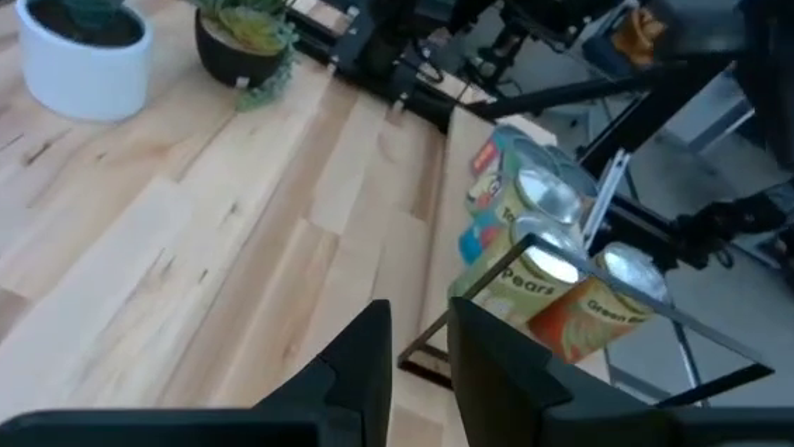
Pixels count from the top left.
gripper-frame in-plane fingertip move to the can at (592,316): Right: 16.9 cm / down: 13.5 cm.
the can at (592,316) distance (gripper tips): 32.1 cm.
